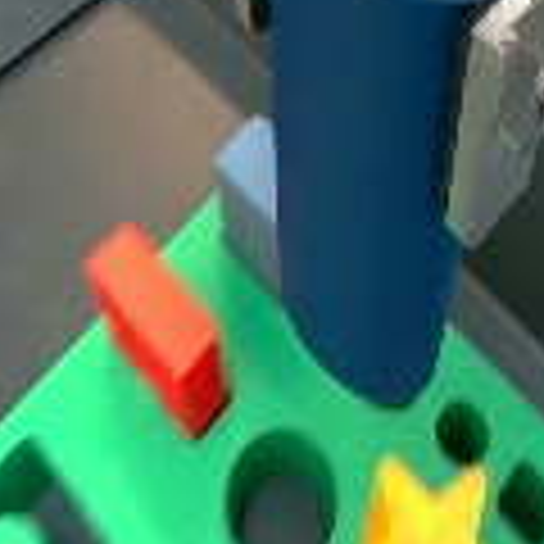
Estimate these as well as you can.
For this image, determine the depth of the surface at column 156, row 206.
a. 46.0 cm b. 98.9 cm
a. 46.0 cm
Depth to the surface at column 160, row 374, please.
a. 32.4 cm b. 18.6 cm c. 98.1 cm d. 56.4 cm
a. 32.4 cm
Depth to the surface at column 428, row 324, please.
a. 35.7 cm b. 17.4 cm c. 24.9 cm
b. 17.4 cm
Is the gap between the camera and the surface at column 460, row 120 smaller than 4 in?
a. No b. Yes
a. No
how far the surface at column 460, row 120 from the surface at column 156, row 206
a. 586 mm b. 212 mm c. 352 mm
c. 352 mm
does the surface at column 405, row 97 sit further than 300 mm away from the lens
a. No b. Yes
a. No
